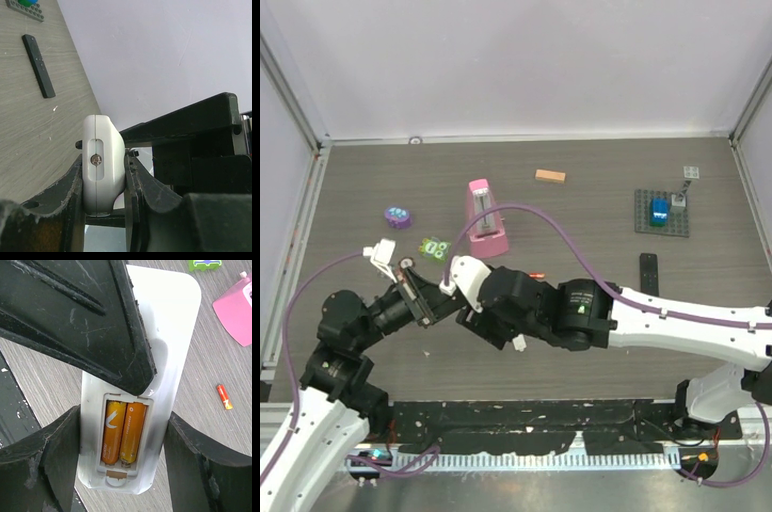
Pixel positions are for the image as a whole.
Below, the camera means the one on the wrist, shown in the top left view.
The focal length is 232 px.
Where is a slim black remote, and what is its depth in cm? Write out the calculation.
Location: (38, 65)
Edges: (27, 34), (50, 98)
Size in the image = sqrt((50 - 27)**2 + (98 - 34)**2) = 68 px
Actual size ~ 15.3 cm
Distance from the camera = focal length * actual size / size in the image = 232 * 15.3 / 68 = 52.2 cm
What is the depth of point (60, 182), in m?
0.095
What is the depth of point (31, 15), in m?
0.572
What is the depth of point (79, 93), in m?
0.717
